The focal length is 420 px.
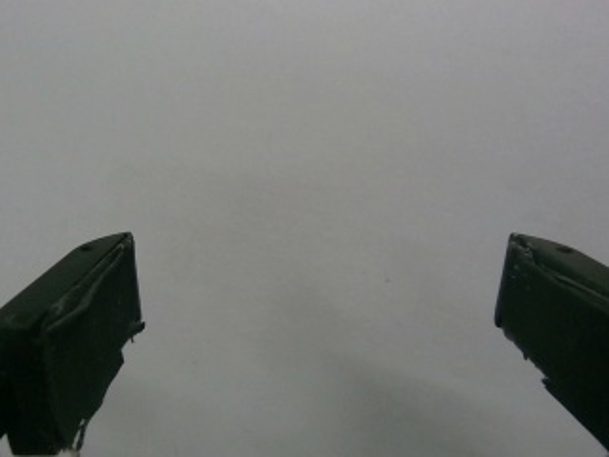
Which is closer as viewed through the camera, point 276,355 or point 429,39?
point 276,355

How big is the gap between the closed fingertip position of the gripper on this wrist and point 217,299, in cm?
5.3

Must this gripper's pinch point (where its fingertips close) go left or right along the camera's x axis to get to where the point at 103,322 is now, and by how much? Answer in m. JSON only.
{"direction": "left", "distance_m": 0.040}

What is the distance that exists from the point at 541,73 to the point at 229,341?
0.223m

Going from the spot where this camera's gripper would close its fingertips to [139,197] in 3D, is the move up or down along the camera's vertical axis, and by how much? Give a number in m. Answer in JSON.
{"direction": "up", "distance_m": 0.020}

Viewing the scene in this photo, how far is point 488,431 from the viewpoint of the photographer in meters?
0.129

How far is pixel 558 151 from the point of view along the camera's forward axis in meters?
0.201

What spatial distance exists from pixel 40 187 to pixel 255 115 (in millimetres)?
105

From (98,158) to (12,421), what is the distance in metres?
0.150

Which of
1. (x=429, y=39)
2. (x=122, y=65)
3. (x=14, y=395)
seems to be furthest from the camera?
(x=429, y=39)

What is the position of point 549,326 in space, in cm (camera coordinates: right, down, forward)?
(4.6, 1.8, 8.0)

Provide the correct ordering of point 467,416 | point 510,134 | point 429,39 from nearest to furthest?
1. point 467,416
2. point 510,134
3. point 429,39

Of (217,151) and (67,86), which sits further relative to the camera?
(67,86)

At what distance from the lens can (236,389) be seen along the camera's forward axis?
13.1 cm

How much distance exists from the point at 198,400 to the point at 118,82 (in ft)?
0.578

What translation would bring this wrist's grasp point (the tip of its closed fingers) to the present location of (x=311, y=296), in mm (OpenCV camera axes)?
(0, 18, 39)

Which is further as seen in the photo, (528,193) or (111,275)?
(528,193)

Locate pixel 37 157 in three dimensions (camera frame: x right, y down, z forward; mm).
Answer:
(-125, -34, 186)

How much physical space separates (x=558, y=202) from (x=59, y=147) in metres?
0.227

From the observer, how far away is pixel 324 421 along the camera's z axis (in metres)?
0.128

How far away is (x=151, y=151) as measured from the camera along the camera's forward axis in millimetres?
190

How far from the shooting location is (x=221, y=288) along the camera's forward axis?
15.1cm

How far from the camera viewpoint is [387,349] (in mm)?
142

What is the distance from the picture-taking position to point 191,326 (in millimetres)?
142

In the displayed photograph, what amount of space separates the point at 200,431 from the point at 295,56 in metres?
0.199

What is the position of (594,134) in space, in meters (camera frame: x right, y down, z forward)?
(0.141, -0.046, 0.209)

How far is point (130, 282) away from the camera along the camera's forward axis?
0.286ft
